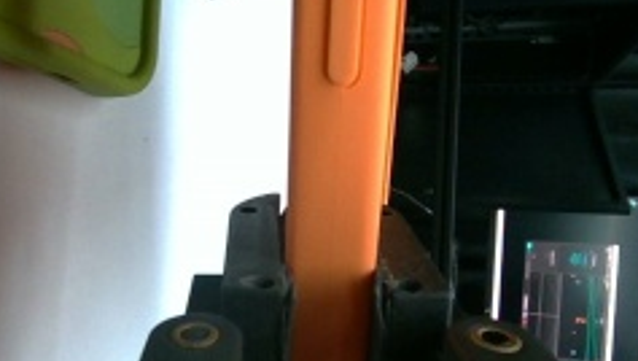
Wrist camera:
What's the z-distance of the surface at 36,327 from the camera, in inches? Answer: Approximately 5.7 inches.
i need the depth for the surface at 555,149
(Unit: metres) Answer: Somewhere near 1.900 metres.
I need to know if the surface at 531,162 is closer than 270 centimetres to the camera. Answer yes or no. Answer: Yes
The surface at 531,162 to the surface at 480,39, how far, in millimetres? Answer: Looks like 484 millimetres.
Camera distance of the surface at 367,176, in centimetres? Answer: It's 7.8 centimetres away.
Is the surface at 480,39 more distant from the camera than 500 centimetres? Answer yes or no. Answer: No
